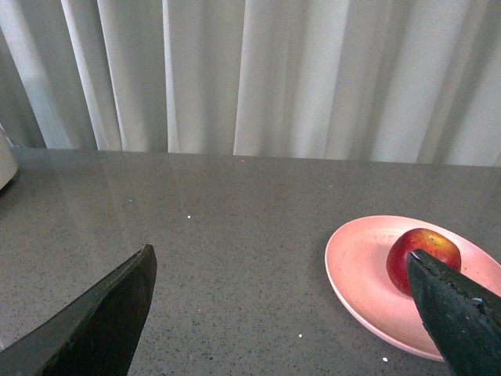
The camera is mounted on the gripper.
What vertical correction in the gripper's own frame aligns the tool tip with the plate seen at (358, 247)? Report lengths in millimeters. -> Move 229 millimeters down.
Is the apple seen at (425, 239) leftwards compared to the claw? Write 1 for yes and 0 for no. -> 0
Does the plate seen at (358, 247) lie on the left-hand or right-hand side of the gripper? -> Pretty sure it's right.
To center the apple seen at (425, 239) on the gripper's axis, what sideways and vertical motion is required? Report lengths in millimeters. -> It's 198 millimeters right and 161 millimeters down in the gripper's frame.
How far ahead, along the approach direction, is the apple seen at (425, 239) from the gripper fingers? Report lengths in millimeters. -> That'd be 211 millimeters.
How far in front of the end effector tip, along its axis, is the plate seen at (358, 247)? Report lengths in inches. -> Approximately 11.0 inches.
